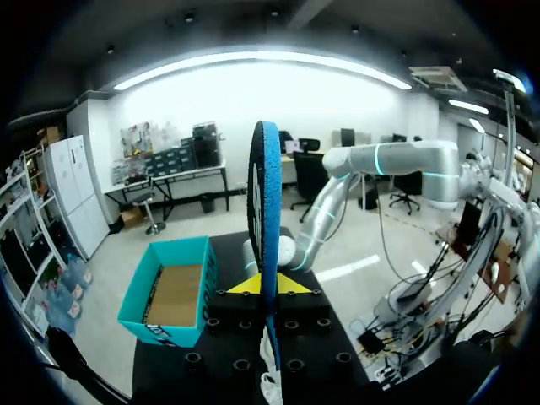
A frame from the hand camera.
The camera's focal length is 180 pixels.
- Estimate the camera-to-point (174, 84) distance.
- 2.23 meters
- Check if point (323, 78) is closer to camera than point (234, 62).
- no
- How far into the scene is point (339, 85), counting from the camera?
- 2.75 meters
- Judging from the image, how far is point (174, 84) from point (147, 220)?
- 2.48 meters
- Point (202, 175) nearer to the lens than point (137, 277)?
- no
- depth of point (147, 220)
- 2.66 meters
